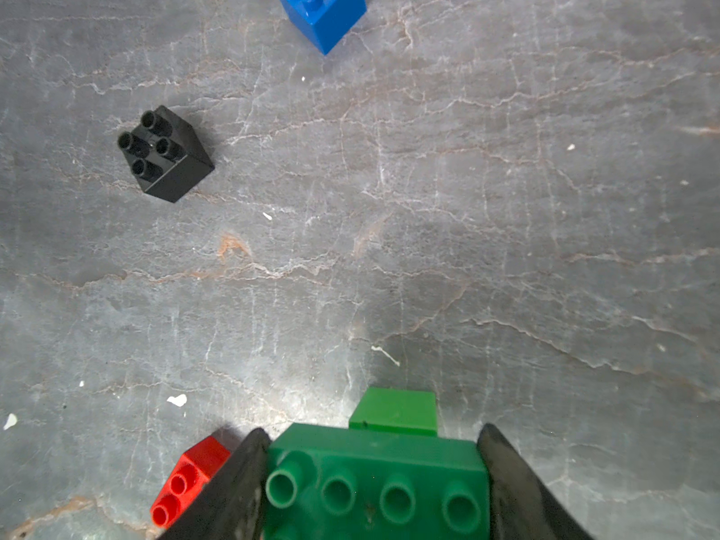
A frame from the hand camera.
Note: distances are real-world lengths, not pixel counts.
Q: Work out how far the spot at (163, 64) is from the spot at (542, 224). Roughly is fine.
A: 228 mm
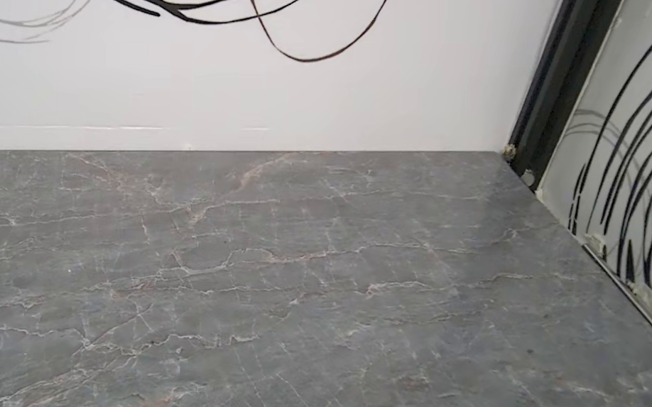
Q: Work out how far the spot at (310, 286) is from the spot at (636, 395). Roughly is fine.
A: 175 mm
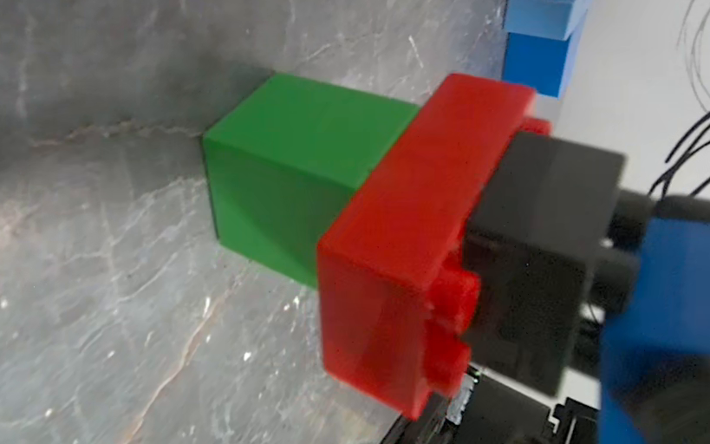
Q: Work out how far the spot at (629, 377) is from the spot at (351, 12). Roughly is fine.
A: 111 mm
